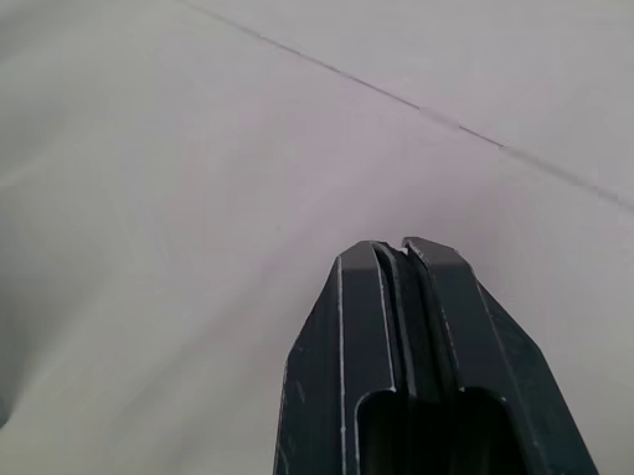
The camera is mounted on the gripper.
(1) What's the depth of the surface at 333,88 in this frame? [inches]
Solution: 9.4in
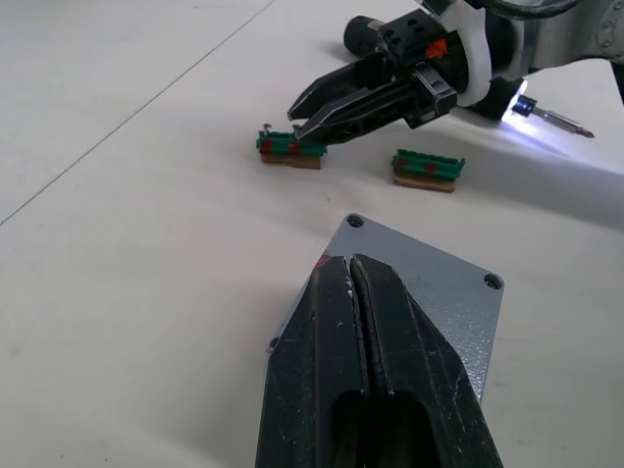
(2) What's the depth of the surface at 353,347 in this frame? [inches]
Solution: 2.5in
